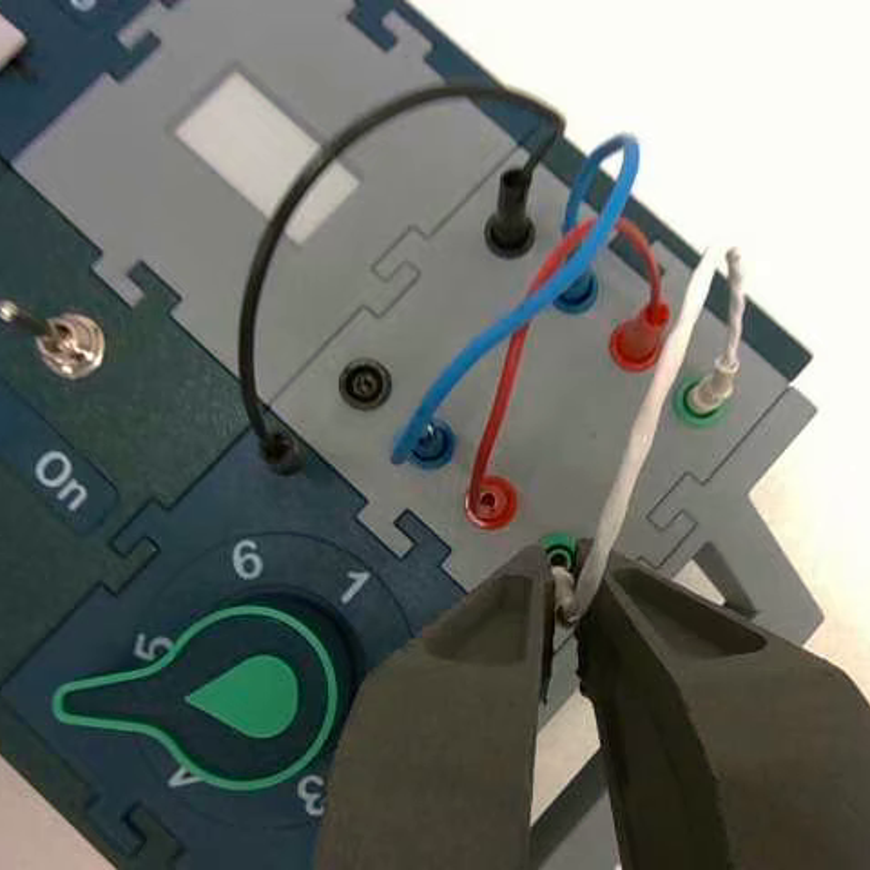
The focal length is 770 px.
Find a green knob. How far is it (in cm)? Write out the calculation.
Position in the image: (231, 698)
Opposite edges: (179, 637), (252, 789)
Apparent size = sqrt((252 - 179)^2 + (789 - 637)^2) = 169 px
Physical size ≈ 3.8 cm
Depth = focal length * physical size / apparent size = 770 * 3.8 / 169 = 17.3 cm
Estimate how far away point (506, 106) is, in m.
0.21
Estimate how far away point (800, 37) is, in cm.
31.4
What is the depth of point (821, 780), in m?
0.07
